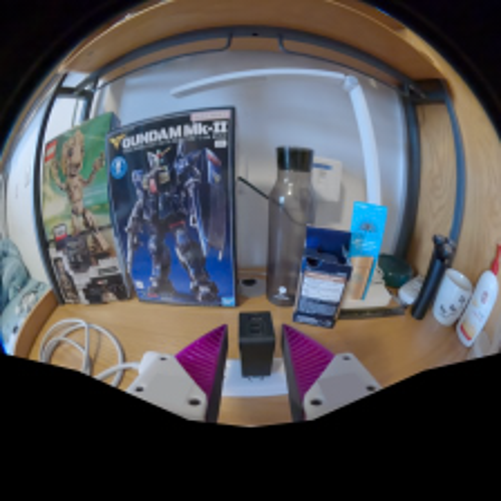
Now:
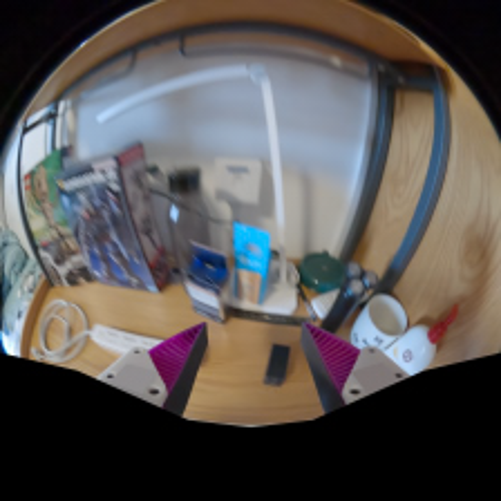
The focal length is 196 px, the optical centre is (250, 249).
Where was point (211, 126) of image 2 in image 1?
[287, 128]
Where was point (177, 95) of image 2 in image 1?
[252, 94]
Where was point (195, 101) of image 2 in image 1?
[270, 103]
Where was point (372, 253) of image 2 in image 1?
[425, 246]
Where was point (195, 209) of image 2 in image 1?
[308, 188]
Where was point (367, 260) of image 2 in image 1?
[422, 254]
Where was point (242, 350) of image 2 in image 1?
[363, 347]
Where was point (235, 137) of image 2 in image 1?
[310, 141]
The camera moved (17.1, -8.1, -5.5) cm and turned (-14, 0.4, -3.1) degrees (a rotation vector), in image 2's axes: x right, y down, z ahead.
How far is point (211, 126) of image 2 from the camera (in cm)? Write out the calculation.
Same point in image 1: (287, 128)
Lens distortion: too large to triangulate
Depth by eye ≈ 33.5 cm
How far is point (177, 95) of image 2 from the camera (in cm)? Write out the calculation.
Same point in image 1: (252, 94)
Lens distortion: too large to triangulate
Depth by eye ≈ 28.4 cm
